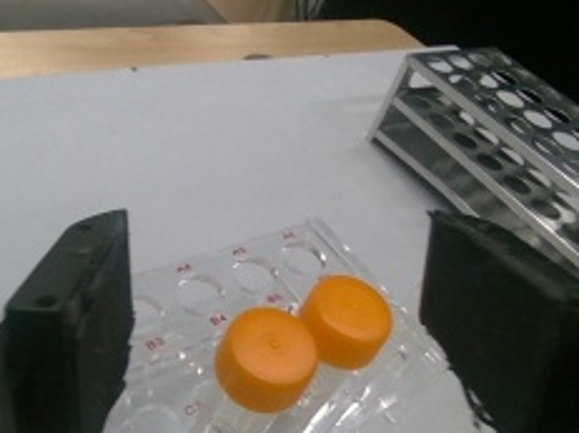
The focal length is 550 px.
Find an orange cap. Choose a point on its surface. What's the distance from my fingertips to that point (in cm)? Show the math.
Where the fingertips would meet: at (271, 252), depth ≈ 11.2 cm
Orange cap: at (264, 354), depth ≈ 11.3 cm
Forward = object depth − fingertip depth = 11.3 − 11.2 = 0.1 cm
Right of the fingertips ≈ -0.1 cm
Down from the fingertips ≈ 2.1 cm
Total distance = √(forward² + right² + down²) = √(0.1² + (-0.1)² + 2.1²) = 2.1 cm
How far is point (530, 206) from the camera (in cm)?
32.7
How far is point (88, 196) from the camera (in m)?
0.309
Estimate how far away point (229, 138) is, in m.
0.381
